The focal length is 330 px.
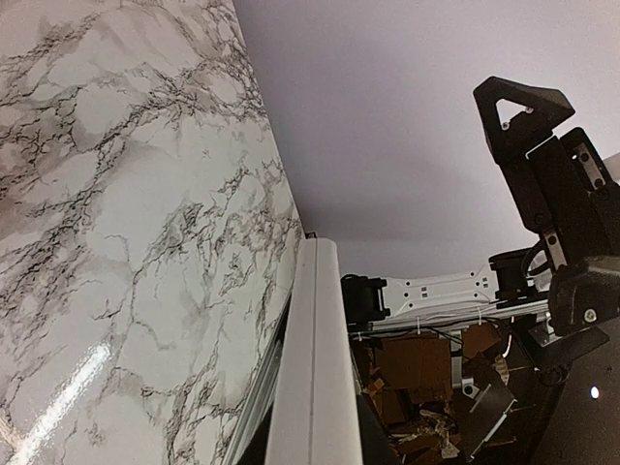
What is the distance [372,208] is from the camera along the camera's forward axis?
67.4 centimetres

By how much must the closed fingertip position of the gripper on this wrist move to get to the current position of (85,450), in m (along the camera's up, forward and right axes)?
(-0.085, 0.052, -0.152)

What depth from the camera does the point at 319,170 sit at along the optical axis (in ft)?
2.136

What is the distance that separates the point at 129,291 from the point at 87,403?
9.3 centimetres

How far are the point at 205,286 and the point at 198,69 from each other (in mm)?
270

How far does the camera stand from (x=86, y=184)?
0.643ft

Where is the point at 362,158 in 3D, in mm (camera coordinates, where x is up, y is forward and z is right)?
(159, 628, 91)

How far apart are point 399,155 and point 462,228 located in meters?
0.212

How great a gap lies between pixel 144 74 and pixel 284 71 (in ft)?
1.178

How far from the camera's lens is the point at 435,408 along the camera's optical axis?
277.0 cm

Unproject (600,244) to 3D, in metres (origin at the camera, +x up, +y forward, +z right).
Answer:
(-0.003, 0.142, 0.166)

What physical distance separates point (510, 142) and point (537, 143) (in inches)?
0.92

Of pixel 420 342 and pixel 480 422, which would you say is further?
pixel 420 342

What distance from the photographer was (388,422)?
287.9 centimetres

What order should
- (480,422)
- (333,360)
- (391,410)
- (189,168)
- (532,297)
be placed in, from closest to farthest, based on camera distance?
1. (333,360)
2. (189,168)
3. (532,297)
4. (480,422)
5. (391,410)

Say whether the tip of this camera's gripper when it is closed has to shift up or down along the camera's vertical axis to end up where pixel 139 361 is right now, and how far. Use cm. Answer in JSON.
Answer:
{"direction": "down", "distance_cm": 4.2}

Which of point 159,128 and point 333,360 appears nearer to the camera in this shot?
point 333,360

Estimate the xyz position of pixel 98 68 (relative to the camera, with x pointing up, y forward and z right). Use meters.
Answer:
(0.143, 0.205, -0.182)

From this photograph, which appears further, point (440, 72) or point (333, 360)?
point (440, 72)

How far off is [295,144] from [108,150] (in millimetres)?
447

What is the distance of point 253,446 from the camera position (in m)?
0.064

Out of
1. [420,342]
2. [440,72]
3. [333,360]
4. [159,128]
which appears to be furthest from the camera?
[420,342]

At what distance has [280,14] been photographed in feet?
1.690

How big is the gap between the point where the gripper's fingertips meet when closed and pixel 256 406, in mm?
325

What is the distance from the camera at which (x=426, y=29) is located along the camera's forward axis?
49.4 cm

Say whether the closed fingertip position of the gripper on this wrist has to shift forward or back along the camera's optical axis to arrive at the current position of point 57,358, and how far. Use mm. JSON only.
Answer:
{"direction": "forward", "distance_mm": 57}

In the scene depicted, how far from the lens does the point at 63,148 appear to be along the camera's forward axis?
6.93 inches
